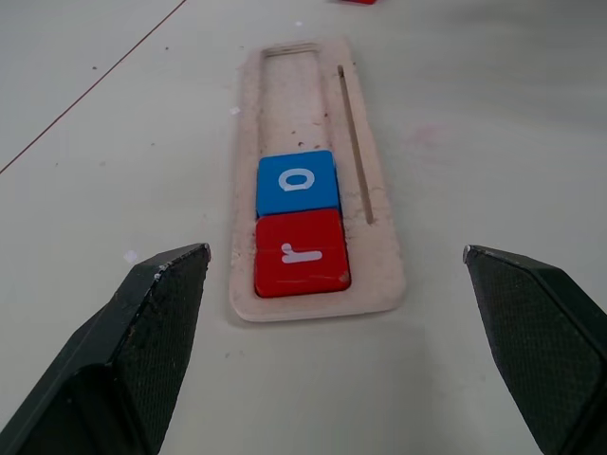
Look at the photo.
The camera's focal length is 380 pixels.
Could you estimate how far the point at (292, 44) is from the camera? Give it in millimetres.
Answer:
206
So how far away from us is the point at (350, 133) in this picture? Give it in millimetres.
Answer:
161
Ranking the point at (16, 165) and the point at (386, 355) by distance from the camera, which comes out farther?
Answer:
point at (16, 165)
Camera-to-point at (424, 344) range? Give it in millimetres.
Answer:
110
What's the distance from my viewpoint to the point at (337, 317)? Give it in millimetres.
Answer:
119
